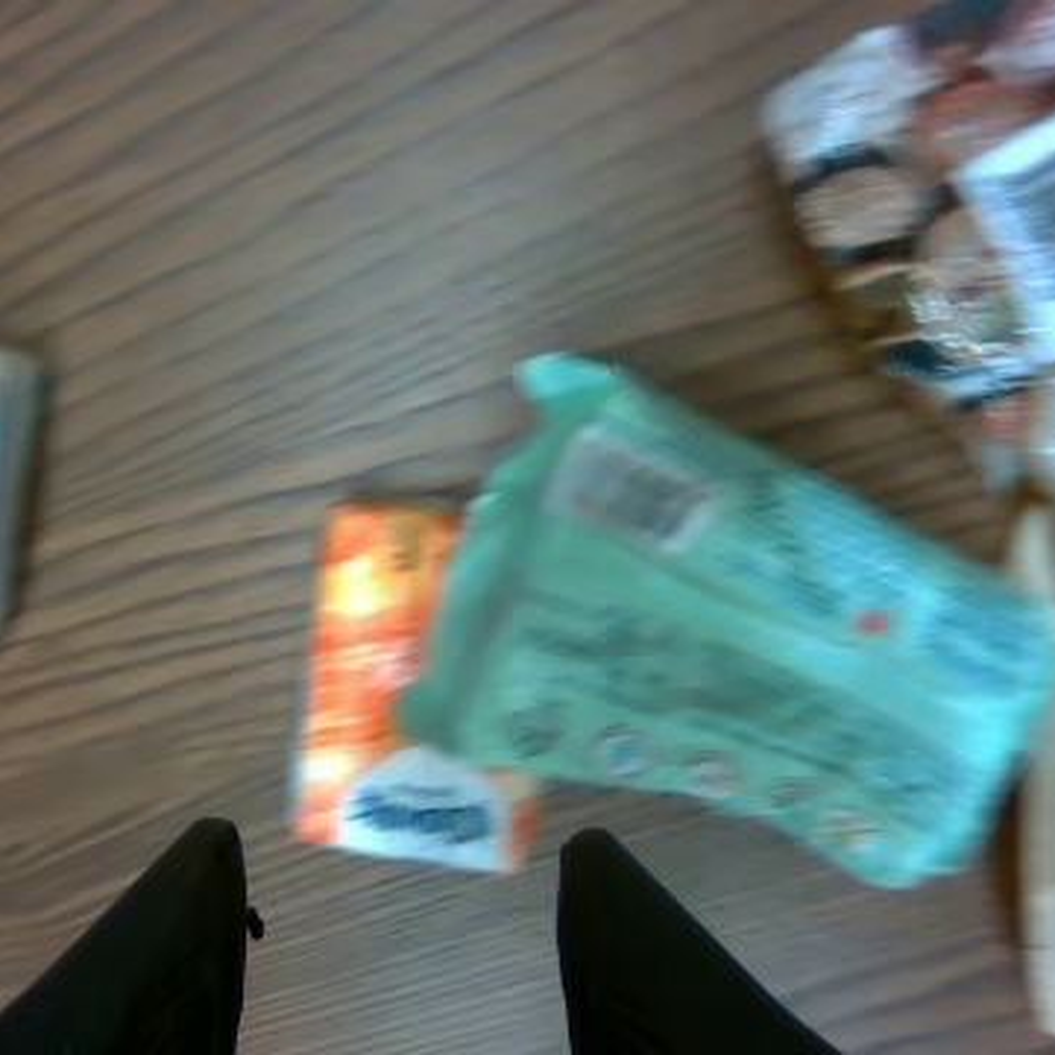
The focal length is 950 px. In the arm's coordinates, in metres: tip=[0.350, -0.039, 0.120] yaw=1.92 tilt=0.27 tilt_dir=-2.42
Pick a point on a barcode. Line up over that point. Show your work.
Barcode: at (637, 496)
Spot straight below the gripper: (460, 617)
Gap right in the picture: about 0.031 m
Gap up in the picture: about 0.025 m
Picture right, in the arm's axes = (cos(yaw), sin(yaw)) = (cos(1.92), sin(1.92)) = (-0.342, 0.940)
Picture up, in the arm's axes = (-sin(yaw), cos(yaw)) = (-0.940, -0.342)
Move = gap right * picture right + gap up * picture up = 0.031 * (-0.342, 0.940) + 0.025 * (-0.940, -0.342) = (-0.034, 0.021) m
New position = tip + move = (0.350, -0.039) + (-0.034, 0.021) = (0.316, -0.018) m
Distance to move = sqrt((-0.034)^2 + 0.021^2) = 0.040 m
Lined up to begin with (within 0.02 m)? 0.040 >= 0.02, so no
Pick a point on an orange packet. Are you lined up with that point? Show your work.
Orange packet: at (397, 801)
Spot straight below the gripper: (460, 617)
Gap right in the picture: about -0.013 m
Gap up in the picture: about -0.042 m
Picture right, in the arm's axes = (cos(yaw), sin(yaw)) = (cos(1.92), sin(1.92)) = (-0.342, 0.940)
Picture up, in the arm's axes = (-sin(yaw), cos(yaw)) = (-0.940, -0.342)
Move = gap right * picture right + gap up * picture up = -0.013 * (-0.342, 0.940) + (-0.042) * (-0.940, -0.342) = (0.044, 0.002) m
New position = tip + move = (0.350, -0.039) + (0.044, 0.002) = (0.394, -0.037) m
Distance to move = sqrt(0.044^2 + 0.002^2) = 0.044 m
Lined up (within 0.02 m)? 0.044 >= 0.02, so no
